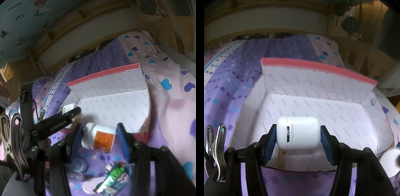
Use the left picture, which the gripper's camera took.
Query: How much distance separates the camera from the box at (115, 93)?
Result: About 30.7 centimetres.
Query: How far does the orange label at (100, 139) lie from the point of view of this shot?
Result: About 10.3 centimetres.
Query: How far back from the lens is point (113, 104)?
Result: About 27.9 centimetres.
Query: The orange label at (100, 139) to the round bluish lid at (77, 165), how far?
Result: About 13.4 centimetres.
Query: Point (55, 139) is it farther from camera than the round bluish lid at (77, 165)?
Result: Yep.
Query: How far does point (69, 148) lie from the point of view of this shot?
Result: About 7.0 centimetres.
